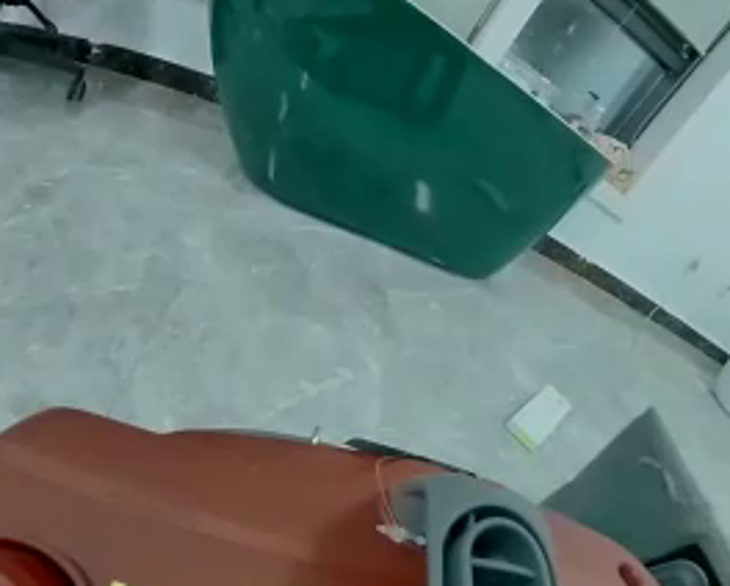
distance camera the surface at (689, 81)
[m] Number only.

1.49

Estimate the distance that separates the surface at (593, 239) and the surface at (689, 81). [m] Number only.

0.86

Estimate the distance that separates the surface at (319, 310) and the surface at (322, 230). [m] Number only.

0.33

